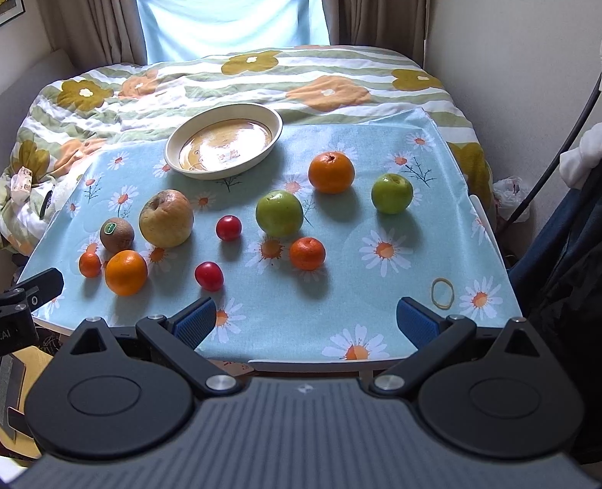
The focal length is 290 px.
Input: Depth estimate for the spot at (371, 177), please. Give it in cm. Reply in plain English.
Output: The distance between the lens and the spot at (371, 177) is 39.9 cm.
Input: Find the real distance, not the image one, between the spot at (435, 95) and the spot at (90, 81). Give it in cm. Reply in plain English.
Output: Going straight from the spot at (435, 95) to the spot at (90, 81) covers 165.1 cm.
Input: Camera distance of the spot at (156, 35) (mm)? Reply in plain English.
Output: Along the camera's viewing axis, the spot at (156, 35) is 1247 mm out.
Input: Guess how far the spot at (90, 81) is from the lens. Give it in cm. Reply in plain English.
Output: The spot at (90, 81) appears at a camera distance of 103.0 cm.
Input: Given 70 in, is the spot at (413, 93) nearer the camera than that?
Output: Yes.
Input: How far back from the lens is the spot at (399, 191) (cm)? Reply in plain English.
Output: The distance between the lens and the spot at (399, 191) is 32.6 cm.
